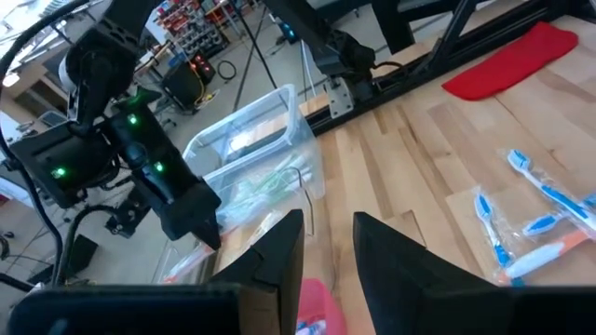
Relative to the TCP, is the blue-accented toothbrush seen at (480, 201) off to the right?
Yes
I need to know whether the pink bin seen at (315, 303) is less than 400 mm from the hand's fingertips.
Yes
From this vantage point, how far off is the blue-accented toothbrush seen at (480, 201)?
362 mm
